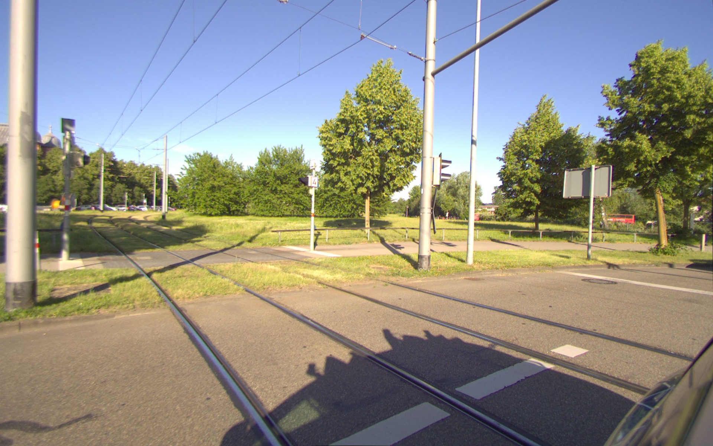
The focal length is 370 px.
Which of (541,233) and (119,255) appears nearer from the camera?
(119,255)

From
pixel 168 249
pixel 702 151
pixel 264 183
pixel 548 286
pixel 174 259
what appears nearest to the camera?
pixel 548 286

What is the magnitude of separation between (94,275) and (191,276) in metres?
1.90

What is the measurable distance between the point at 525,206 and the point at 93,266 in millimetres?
26285

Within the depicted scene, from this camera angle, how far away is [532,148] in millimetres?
23559

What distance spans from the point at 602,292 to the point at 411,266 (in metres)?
4.68

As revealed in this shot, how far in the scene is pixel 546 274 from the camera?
1021 centimetres

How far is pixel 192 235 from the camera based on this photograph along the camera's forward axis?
20.2 meters

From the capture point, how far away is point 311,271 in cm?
922

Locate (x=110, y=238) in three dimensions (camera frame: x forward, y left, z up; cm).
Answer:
(1683, 1099, -87)

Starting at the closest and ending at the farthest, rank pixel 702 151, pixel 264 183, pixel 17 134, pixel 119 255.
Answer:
pixel 17 134 → pixel 119 255 → pixel 702 151 → pixel 264 183

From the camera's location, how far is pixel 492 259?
11.9 meters

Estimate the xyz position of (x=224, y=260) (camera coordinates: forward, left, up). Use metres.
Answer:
(11.21, 3.87, -1.22)

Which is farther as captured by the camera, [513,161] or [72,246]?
[513,161]

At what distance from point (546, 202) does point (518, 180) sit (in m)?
2.48

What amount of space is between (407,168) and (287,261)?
10595 mm

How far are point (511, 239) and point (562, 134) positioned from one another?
6.68 m

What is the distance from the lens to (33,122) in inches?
203

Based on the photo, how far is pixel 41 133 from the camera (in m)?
5.28

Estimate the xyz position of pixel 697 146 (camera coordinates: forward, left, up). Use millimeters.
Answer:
(15679, -14696, 2956)

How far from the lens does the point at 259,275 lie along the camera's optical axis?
8.74m

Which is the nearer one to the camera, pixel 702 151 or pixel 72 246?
pixel 72 246

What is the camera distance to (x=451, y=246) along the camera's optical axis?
55.2 ft
